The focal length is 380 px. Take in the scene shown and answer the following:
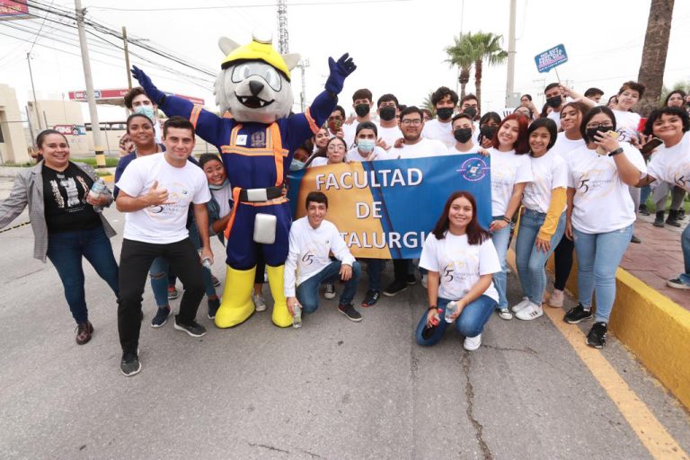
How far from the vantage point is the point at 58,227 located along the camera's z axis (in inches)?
111

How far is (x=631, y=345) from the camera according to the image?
2.67 metres

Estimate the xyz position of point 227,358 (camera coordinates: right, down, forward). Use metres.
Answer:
(-0.84, 0.92, 2.74)

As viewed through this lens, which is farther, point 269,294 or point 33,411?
point 269,294

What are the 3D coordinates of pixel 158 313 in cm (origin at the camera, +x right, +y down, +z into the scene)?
(-161, 72, 331)

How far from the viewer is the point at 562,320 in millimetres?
3109

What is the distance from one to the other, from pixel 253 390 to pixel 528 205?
253 cm

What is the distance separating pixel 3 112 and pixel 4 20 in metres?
6.97

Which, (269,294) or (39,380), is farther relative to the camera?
(269,294)

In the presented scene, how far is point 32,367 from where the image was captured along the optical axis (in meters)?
2.69

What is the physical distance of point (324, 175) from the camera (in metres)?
3.78

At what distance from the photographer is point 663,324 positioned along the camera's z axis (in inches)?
93.2

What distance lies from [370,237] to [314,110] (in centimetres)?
129

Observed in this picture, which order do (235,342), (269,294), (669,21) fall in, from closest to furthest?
(235,342) → (269,294) → (669,21)

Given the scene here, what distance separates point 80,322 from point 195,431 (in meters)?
1.70

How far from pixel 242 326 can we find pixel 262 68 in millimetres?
2123

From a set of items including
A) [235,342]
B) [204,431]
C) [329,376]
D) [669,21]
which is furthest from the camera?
[669,21]

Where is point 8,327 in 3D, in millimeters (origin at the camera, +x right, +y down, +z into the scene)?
(-2891, 837, 3303)

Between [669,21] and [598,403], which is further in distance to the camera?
[669,21]

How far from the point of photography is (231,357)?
2.76 meters

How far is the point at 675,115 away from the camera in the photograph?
2.97 m

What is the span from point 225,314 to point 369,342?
126 centimetres

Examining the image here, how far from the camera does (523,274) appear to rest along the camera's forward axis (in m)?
3.31
